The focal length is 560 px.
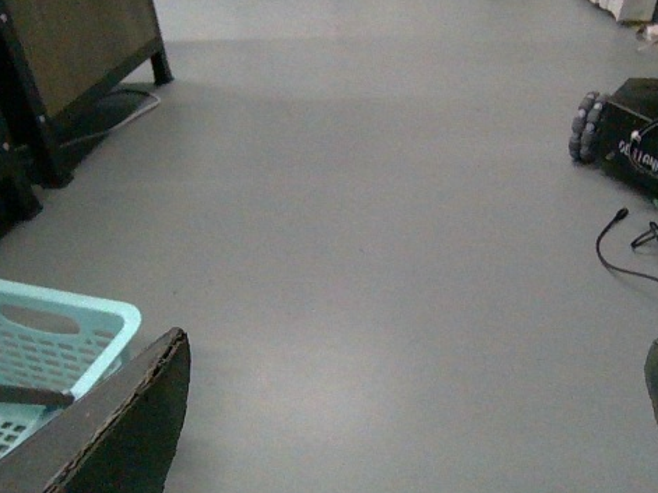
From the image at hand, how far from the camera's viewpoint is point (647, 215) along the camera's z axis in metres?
1.024

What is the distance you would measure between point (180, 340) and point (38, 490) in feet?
0.114

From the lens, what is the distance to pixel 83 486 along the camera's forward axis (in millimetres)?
72

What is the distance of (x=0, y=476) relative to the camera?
0.069m

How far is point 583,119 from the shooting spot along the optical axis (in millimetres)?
1110

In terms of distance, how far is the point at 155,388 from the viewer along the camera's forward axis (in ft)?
0.286

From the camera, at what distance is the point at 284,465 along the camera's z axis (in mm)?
668

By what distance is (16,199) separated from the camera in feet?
3.727

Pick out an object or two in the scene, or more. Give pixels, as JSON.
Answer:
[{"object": "basket", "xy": [108, 320]}]

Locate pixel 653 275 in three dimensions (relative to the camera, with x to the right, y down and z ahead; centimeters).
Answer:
(53.4, 4.9, 87.6)

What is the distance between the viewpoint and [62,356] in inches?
27.54

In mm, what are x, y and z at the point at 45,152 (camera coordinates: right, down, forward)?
(-593, -197, 1203)
